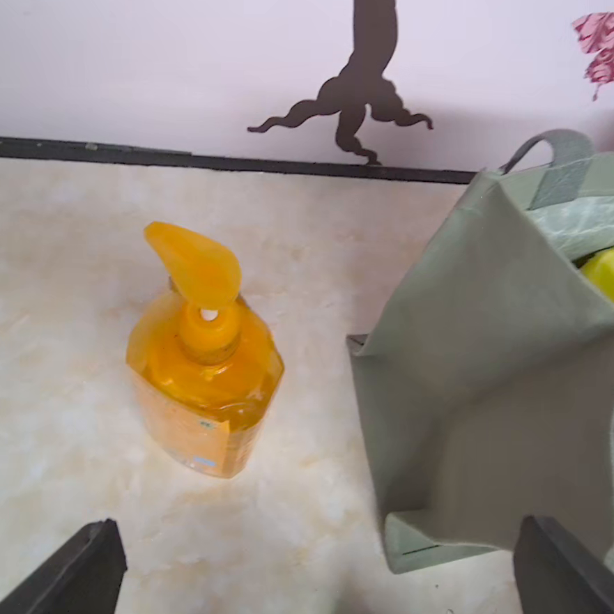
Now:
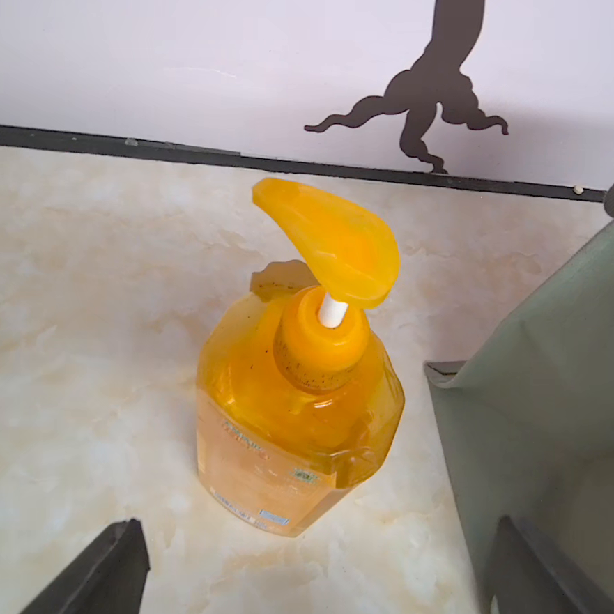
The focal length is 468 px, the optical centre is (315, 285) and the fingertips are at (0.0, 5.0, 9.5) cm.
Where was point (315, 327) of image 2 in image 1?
[196, 321]
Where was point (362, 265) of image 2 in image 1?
[214, 284]
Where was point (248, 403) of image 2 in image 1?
[162, 375]
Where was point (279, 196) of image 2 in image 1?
[160, 237]
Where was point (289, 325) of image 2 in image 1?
[180, 320]
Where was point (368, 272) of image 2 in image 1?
[218, 289]
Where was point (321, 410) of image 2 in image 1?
[217, 376]
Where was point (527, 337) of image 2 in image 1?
[406, 315]
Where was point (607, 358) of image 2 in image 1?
[454, 331]
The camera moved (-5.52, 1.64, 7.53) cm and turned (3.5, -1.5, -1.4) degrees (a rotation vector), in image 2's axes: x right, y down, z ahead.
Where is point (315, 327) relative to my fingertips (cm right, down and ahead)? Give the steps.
Match in image 1: (196, 321)
Lens distortion: small
With the camera's turn undone = (196, 321) rotated by (-3.5, 1.5, 1.4) degrees = (207, 347)
Disparity in x = 207 - 315 = -108 px
Pixels from centre = 207 - 315 = -108 px
Depth = (focal length · move right - pixels from centre · move ahead) / disparity = (468 · (-5.52) - (-108) · 7.53) / (-108) = (-2583.36 - (-813.24)) / (-108) = -1770.12 / (-108) = 16.4 cm
Right of the camera = (x - centre x) · depth / focal length = (315 - 315) · 16.4 / 468 = 0.0 cm
Down from the camera = (y - centre y) · depth / focal length = (327 - 285) · 16.4 / 468 = 1.5 cm
Offset = (right, down, depth) - fingertips = (0.0, 1.5, 16.4) - (0.0, 5.0, 9.5) = (0.0, -3.5, 6.9) cm
Is that point where the fingertips would close? no
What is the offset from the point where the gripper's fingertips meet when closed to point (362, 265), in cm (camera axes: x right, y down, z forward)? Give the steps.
Match in image 1: (214, 284)
Lens distortion: small
With the camera's turn undone = (214, 284) rotated by (-3.5, 1.5, 1.4) degrees = (226, 310)
Disparity in x = 226 - 362 = -136 px
Pixels from centre = 226 - 315 = -89 px
Depth = (focal length · move right - pixels from centre · move ahead) / disparity = (468 · (-5.52) - (-89) · 7.53) / (-136) = (-2583.36 - (-670.17)) / (-136) = -1913.19 / (-136) = 14.1 cm
Right of the camera = (x - centre x) · depth / focal length = (362 - 315) · 14.1 / 468 = 1.4 cm
Down from the camera = (y - centre y) · depth / focal length = (265 - 285) · 14.1 / 468 = -0.6 cm
Offset = (right, down, depth) - fingertips = (1.4, -0.6, 14.1) - (0.0, 5.0, 9.5) = (1.4, -5.6, 4.6) cm
Is that point where the fingertips would close? no
